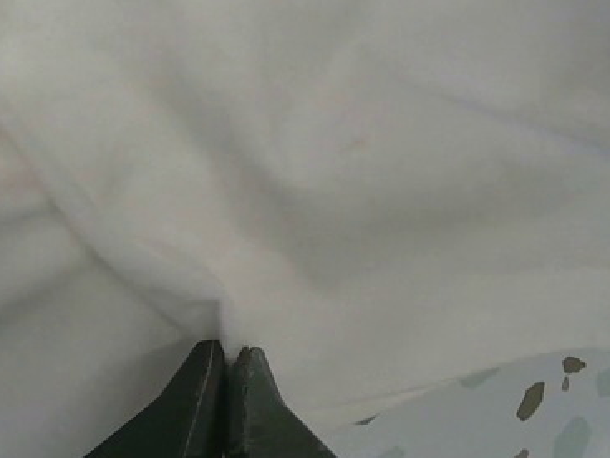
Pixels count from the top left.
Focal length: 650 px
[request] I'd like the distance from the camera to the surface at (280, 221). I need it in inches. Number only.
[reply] 6.2
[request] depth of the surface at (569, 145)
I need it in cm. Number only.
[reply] 18.6
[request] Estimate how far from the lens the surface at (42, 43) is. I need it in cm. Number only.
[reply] 12.5
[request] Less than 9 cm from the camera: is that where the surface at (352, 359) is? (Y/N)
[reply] N
